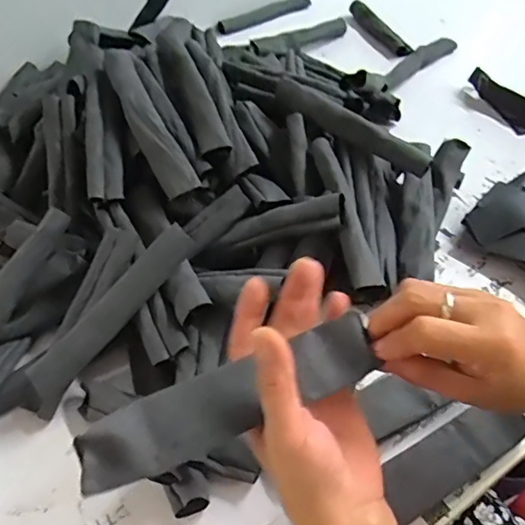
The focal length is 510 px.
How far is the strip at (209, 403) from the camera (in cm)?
29.8
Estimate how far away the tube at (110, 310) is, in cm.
46.3
